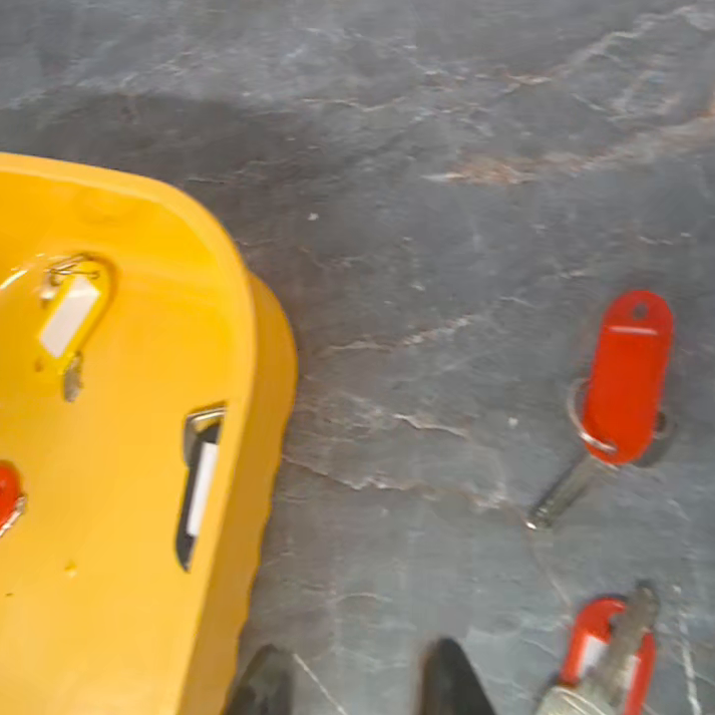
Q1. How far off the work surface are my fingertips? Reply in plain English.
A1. To bring its tips level with the work surface, the hand must descend 12.4 cm.

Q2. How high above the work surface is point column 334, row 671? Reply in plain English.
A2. Measured up from the work surface, point column 334, row 671 is at 0.0 cm.

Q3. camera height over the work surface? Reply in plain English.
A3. The lens's height over the work surface is 22.5 cm.

